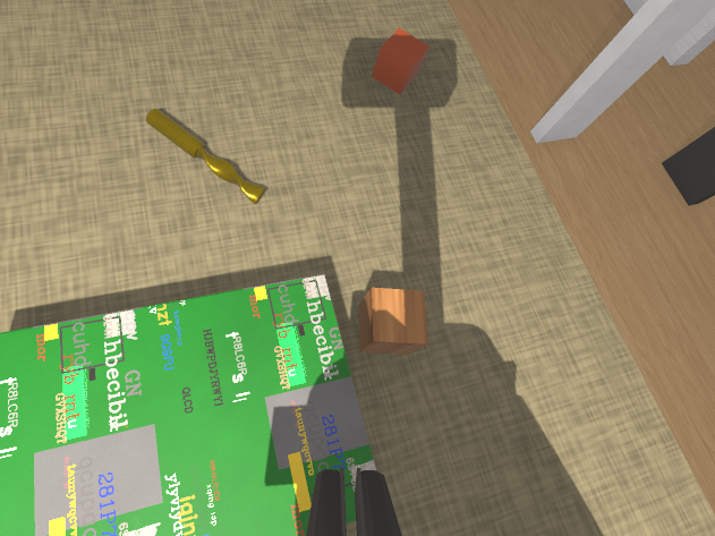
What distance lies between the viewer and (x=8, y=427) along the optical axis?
0.17 metres

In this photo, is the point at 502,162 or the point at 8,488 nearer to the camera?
the point at 8,488

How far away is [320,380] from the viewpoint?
0.21 m

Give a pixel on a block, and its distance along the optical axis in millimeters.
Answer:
(399, 60), 323 millimeters

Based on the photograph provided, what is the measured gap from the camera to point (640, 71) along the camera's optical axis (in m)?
1.45

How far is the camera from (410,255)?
0.29m

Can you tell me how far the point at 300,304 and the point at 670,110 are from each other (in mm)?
2279

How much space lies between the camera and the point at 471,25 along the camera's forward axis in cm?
187.9

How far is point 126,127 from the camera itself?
0.28m

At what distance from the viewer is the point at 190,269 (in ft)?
0.84

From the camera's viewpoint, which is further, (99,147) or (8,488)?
(99,147)

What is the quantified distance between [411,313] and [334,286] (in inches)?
2.16

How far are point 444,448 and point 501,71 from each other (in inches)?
73.78

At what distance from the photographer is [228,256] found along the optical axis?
0.26 m

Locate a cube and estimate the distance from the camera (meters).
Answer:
(392, 321), 0.240 meters

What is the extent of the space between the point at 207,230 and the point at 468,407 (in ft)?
0.63

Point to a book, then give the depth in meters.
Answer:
[161, 420], 0.190 meters

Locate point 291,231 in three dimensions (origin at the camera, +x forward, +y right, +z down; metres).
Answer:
(0.280, -0.044, -0.024)

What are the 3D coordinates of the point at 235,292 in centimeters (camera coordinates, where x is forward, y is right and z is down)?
(22.0, -6.4, 1.3)
